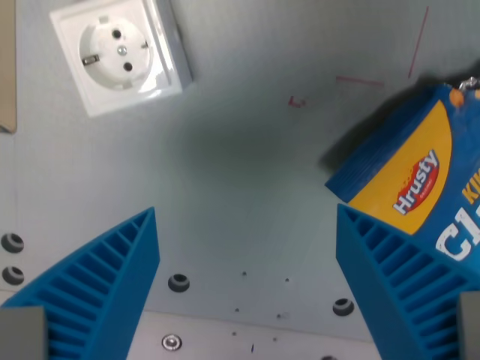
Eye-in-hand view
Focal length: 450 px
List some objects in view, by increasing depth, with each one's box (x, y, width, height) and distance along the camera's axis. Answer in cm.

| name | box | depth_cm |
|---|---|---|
| white power socket | [50, 0, 141, 116] | 27.7 |
| brown cardboard box | [0, 0, 16, 134] | 30.0 |
| blue snack bag | [326, 79, 154, 193] | 30.9 |

